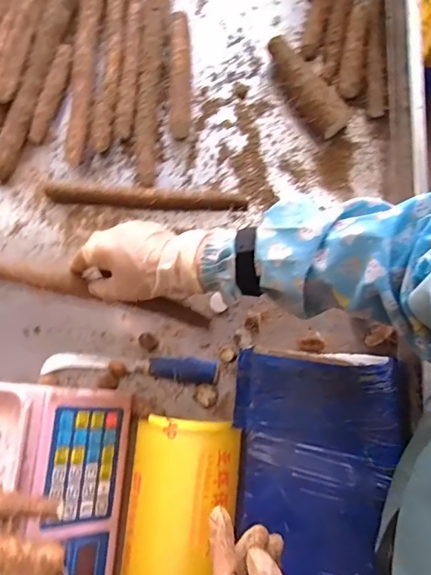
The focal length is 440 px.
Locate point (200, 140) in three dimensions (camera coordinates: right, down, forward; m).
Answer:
(-0.020, -0.195, 0.580)

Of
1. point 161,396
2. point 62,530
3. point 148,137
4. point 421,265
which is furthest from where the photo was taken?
point 148,137

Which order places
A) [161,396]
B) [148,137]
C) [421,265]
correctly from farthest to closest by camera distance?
[148,137]
[161,396]
[421,265]

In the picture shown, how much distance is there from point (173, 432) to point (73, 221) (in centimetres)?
30.4

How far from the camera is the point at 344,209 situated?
0.37 m

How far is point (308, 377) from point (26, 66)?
0.53 metres

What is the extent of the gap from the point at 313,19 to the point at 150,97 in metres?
0.25

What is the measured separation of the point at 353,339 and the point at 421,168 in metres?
0.20

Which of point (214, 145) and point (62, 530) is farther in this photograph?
point (214, 145)

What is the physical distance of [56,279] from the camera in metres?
0.50

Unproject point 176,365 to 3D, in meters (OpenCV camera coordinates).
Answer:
(-0.044, 0.088, 0.493)

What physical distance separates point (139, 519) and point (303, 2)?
0.69 m

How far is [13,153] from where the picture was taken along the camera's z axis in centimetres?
55.9

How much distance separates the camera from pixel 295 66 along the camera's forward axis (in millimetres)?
569

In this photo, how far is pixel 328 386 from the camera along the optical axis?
45.0 cm

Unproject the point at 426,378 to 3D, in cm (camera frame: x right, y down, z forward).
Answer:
(20.3, 8.7, 42.1)

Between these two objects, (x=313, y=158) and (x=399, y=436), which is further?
(x=313, y=158)

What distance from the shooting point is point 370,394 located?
44.9 cm

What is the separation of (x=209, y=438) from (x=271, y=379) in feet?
0.29

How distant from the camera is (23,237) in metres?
0.56

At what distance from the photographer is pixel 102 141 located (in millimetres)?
558

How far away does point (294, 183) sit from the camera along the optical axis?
0.56 m

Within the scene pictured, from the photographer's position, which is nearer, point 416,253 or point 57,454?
point 416,253
